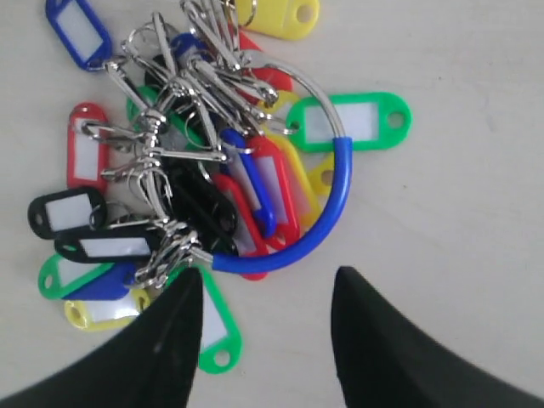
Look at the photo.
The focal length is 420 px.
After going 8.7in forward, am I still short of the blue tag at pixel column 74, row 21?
no

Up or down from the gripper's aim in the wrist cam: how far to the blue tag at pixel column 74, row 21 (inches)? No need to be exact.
3in up

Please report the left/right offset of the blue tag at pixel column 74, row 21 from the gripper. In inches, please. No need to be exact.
4in left

